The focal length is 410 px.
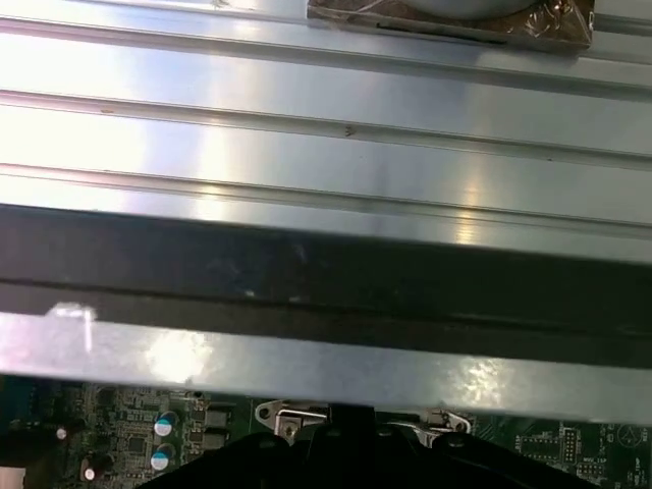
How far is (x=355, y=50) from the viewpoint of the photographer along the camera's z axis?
226 millimetres

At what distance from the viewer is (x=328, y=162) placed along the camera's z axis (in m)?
0.225

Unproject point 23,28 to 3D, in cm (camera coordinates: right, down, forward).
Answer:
(-16.4, -12.1, 21.9)

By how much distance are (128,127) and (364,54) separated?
13.6 cm

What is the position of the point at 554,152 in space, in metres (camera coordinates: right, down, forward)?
(0.131, -0.055, 0.228)

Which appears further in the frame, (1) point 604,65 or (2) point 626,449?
(1) point 604,65

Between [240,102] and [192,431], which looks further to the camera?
[240,102]

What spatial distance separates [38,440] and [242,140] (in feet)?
0.563

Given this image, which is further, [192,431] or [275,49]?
[275,49]

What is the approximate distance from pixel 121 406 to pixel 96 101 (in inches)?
6.36

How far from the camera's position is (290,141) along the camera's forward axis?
22.4 centimetres

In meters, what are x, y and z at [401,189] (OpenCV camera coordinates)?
(0.044, -0.033, 0.225)

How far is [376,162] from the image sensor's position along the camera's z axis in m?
0.225

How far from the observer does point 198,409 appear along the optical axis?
18.8cm

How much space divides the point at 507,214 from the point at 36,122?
26.5cm

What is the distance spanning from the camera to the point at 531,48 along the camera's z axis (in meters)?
0.227

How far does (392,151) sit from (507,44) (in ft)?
0.297

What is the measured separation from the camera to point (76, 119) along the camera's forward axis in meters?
0.219

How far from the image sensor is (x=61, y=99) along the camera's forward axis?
8.62 inches

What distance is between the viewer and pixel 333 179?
22.4 cm

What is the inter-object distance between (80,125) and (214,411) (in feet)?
0.549
